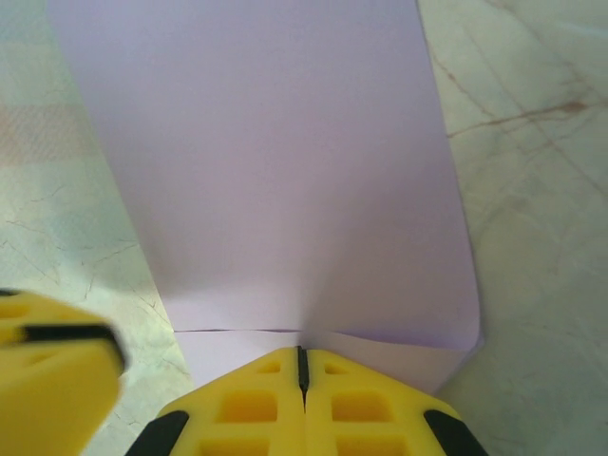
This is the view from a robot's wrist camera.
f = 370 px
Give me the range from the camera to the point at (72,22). approx. 4.4 in
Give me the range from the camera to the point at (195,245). approx. 4.3 in
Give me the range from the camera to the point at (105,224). approx. 5.4 in
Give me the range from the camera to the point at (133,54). approx. 3.9 in
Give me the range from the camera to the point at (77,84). approx. 4.7 in
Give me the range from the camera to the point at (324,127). approx. 2.9 in
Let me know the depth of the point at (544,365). approx. 2.4 in
